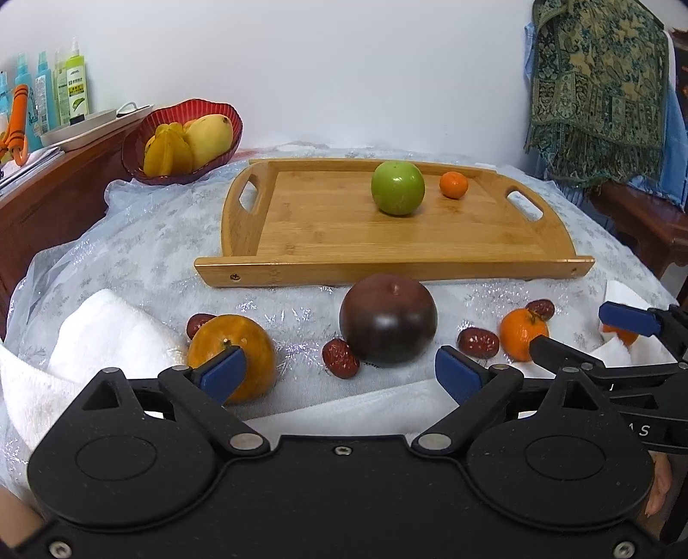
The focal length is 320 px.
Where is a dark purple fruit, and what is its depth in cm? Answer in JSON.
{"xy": [388, 325], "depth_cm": 18.6}
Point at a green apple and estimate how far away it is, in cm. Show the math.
Location: (398, 188)
Endpoints: (397, 160), (397, 216)
Apparent size = 216 - 160 = 56 px
Actual size ≈ 5.9 cm
Distance from the camera = focal length * actual size / apparent size = 320 * 5.9 / 56 = 33.7 cm
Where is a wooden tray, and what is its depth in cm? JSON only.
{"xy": [344, 241], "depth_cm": 29.4}
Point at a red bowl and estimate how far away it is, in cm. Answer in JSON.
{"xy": [181, 142], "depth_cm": 39.5}
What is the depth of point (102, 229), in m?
0.324
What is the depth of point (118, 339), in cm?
16.3
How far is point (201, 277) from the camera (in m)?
0.258
